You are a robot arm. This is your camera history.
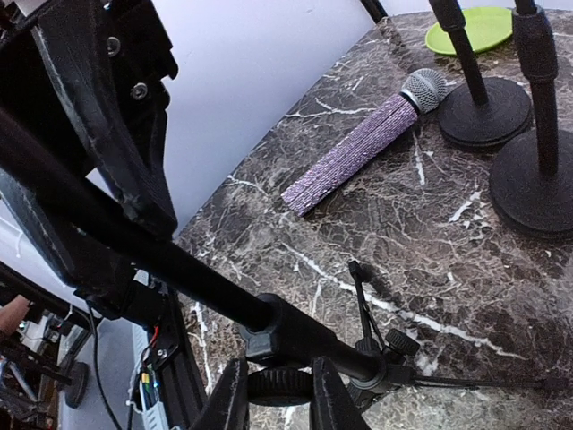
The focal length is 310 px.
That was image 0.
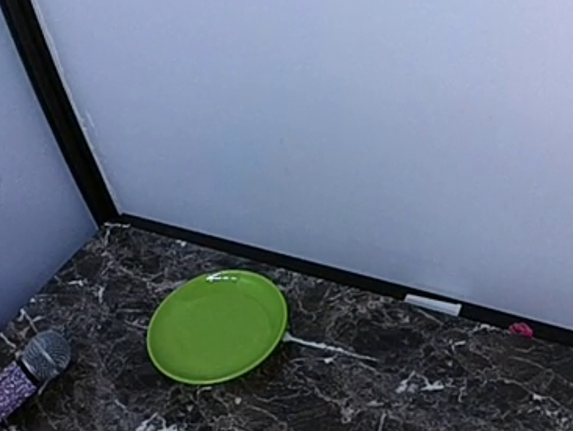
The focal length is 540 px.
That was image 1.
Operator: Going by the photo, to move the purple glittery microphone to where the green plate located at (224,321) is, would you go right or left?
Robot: Right
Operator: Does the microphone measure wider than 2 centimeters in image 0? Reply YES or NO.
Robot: YES
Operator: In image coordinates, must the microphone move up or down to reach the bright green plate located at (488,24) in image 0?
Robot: Up
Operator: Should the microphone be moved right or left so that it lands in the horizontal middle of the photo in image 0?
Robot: Left
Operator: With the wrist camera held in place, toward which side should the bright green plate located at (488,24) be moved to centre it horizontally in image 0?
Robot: Left
